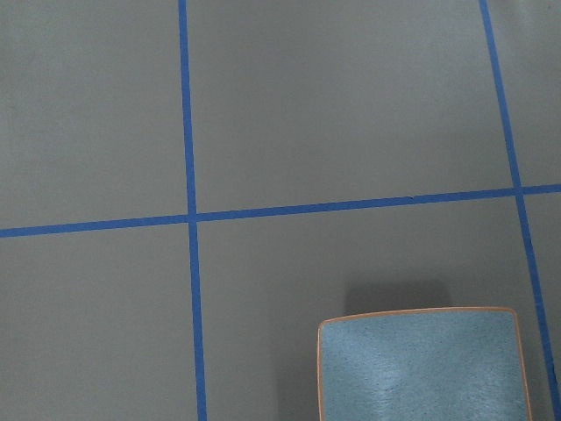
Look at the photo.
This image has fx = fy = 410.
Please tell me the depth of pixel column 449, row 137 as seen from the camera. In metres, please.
About 0.518 m.

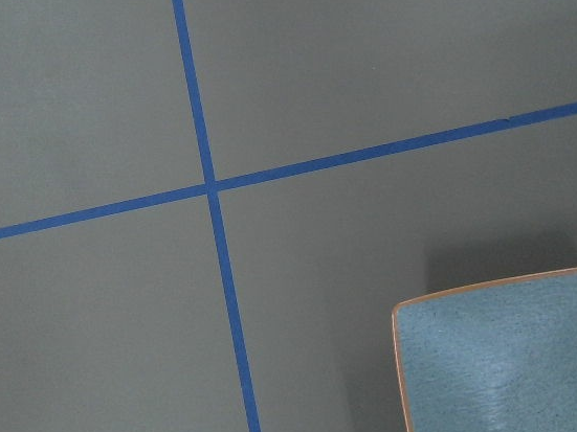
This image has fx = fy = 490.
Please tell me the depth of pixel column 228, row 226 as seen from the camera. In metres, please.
About 0.449 m.

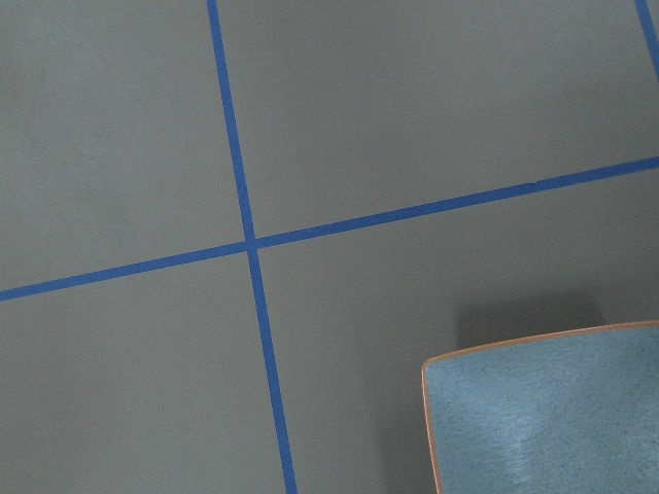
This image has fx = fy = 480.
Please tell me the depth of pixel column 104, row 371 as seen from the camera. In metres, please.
About 0.469 m.

